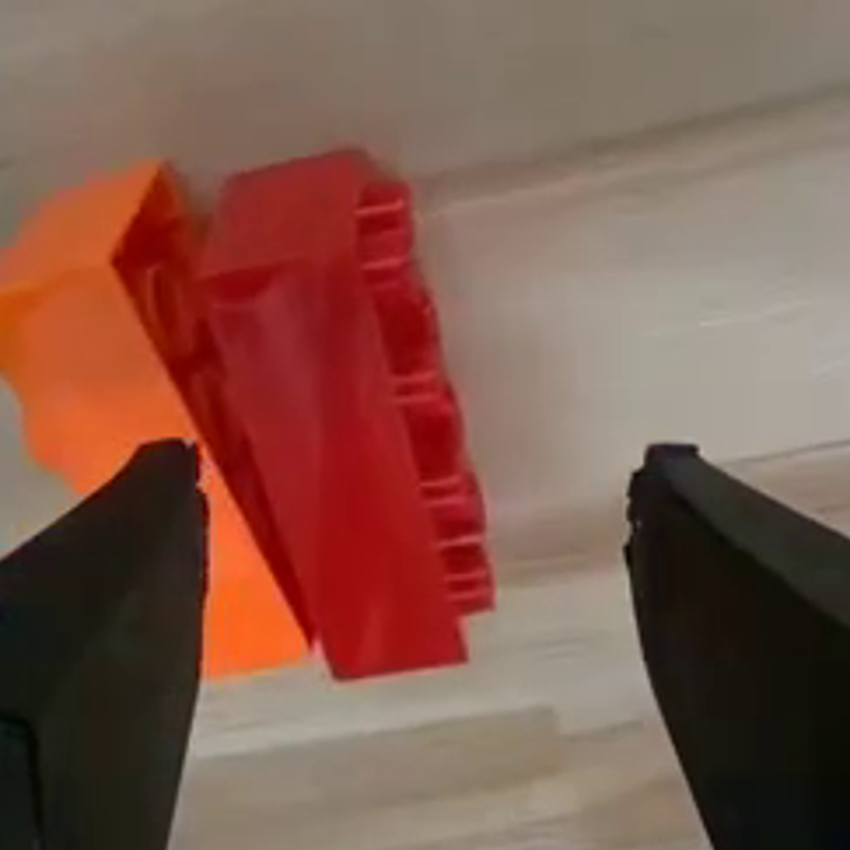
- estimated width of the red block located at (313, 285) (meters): 0.024
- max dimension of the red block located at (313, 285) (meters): 0.066
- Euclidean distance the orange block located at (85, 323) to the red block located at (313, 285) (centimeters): 2.8
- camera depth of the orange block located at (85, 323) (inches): 5.1
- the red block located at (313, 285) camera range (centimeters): 12.2
